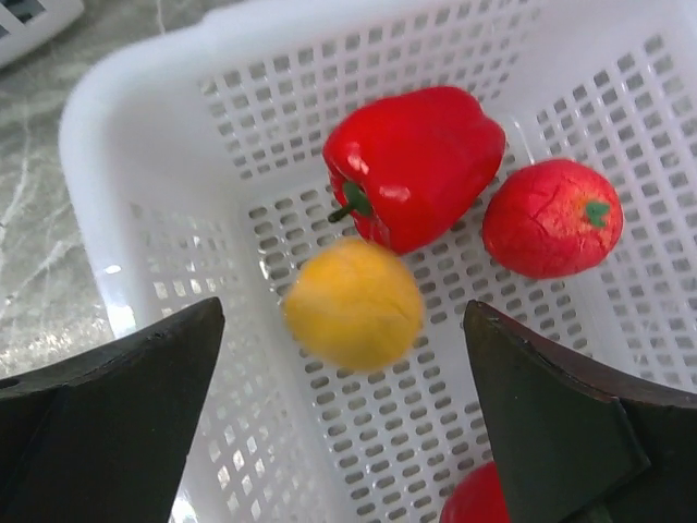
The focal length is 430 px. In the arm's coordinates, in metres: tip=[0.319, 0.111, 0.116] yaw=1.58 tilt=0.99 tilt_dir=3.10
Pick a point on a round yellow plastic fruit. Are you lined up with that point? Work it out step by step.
Round yellow plastic fruit: pixel (359, 283)
Where the gripper would land if lowered vertically: (338, 311)
Error right in the picture ~ 0.010 m
Error up in the picture ~ 0.013 m
Picture right, in the arm's axes = (cos(yaw), sin(yaw)) = (cos(1.58), sin(1.58)) = (-0.009, 1.000)
Picture up, in the arm's axes = (-sin(yaw), cos(yaw)) = (-1.000, -0.009)
Move = error right * picture right + error up * picture up = 0.010 * (-0.009, 1.000) + 0.013 * (-1.000, -0.009) = (-0.013, 0.010) m
Goal = tip + move = (0.319, 0.111) + (-0.013, 0.010) = (0.306, 0.121) m
Length of the move = sqrt((-0.013)**2 + 0.010**2) = 0.016 m
Lined up (within 0.02 m)? 0.016 < 0.02, so yes
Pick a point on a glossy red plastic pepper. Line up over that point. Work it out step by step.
Glossy red plastic pepper: pixel (414, 163)
Where the gripper would land if lowered vertically: (338, 311)
Error right in the picture ~ 0.034 m
Error up in the picture ~ 0.066 m
Picture right, in the arm's axes = (cos(yaw), sin(yaw)) = (cos(1.58), sin(1.58)) = (-0.009, 1.000)
Picture up, in the arm's axes = (-sin(yaw), cos(yaw)) = (-1.000, -0.009)
Move = error right * picture right + error up * picture up = 0.034 * (-0.009, 1.000) + 0.066 * (-1.000, -0.009) = (-0.066, 0.033) m
Goal = tip + move = (0.319, 0.111) + (-0.066, 0.033) = (0.253, 0.144) m
Length of the move = sqrt((-0.066)**2 + 0.033**2) = 0.074 m
Lined up to begin with (within 0.02 m)? 0.074 >= 0.02, so no
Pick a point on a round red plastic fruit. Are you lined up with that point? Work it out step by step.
Round red plastic fruit: pixel (552, 218)
Where the gripper would land if lowered vertically: (338, 311)
Error right in the picture ~ 0.103 m
Error up in the picture ~ 0.045 m
Picture right, in the arm's axes = (cos(yaw), sin(yaw)) = (cos(1.58), sin(1.58)) = (-0.009, 1.000)
Picture up, in the arm's axes = (-sin(yaw), cos(yaw)) = (-1.000, -0.009)
Move = error right * picture right + error up * picture up = 0.103 * (-0.009, 1.000) + 0.045 * (-1.000, -0.009) = (-0.046, 0.103) m
Goal = tip + move = (0.319, 0.111) + (-0.046, 0.103) = (0.273, 0.214) m
Length of the move = sqrt((-0.046)**2 + 0.103**2) = 0.113 m
Lined up (within 0.02 m)? 0.113 >= 0.02, so no
